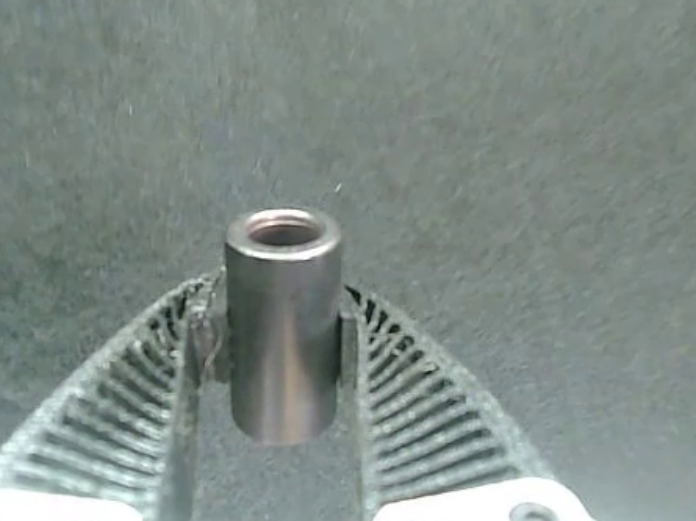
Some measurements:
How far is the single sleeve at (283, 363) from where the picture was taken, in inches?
4.6 in, roughly.

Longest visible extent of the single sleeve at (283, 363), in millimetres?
It's about 40 mm long.

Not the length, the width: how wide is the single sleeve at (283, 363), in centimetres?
My estimate is 1.9 cm.

